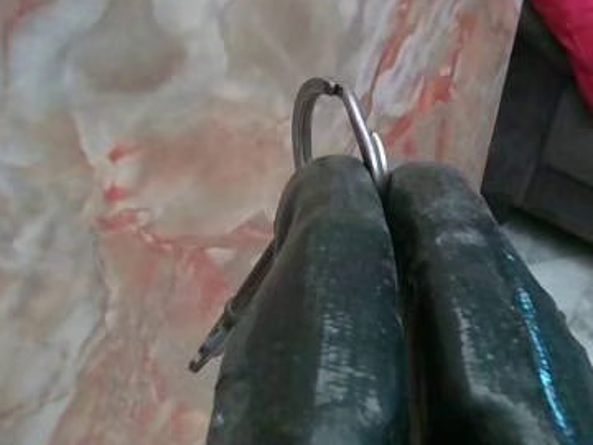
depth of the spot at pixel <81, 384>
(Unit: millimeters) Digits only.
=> 387
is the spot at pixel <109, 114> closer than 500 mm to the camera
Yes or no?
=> Yes.
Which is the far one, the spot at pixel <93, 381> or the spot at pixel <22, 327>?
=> spot at pixel <93, 381>
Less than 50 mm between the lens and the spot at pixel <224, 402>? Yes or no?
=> No.
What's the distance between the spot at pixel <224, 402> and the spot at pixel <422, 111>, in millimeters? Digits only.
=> 595
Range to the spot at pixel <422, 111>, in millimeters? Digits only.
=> 630
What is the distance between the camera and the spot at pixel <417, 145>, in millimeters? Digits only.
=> 655
